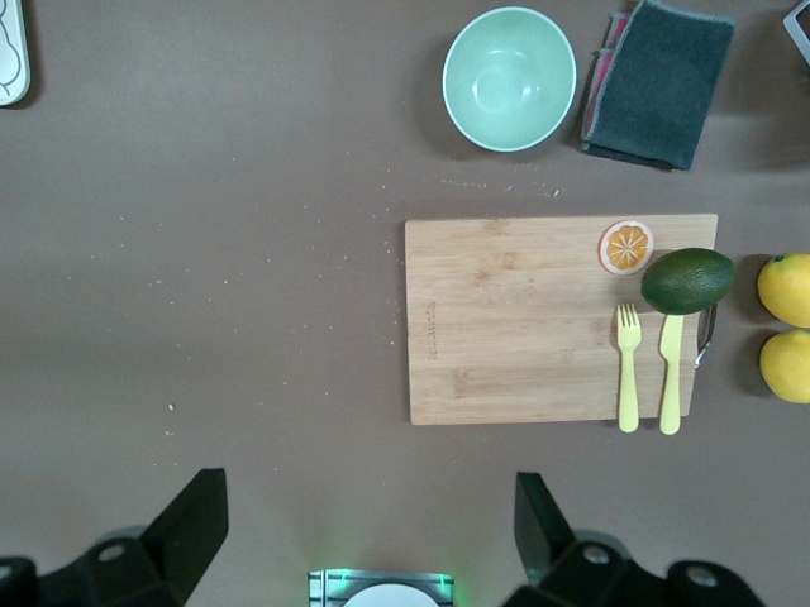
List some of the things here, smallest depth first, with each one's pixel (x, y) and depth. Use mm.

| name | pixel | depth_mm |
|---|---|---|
| green avocado | [686, 281] | 469 |
| dark teal cloth | [652, 103] | 475 |
| mint green bowl | [509, 82] | 479 |
| orange slice | [625, 248] | 512 |
| yellow fork | [629, 333] | 530 |
| wooden cutting board | [510, 320] | 538 |
| yellow knife | [670, 345] | 543 |

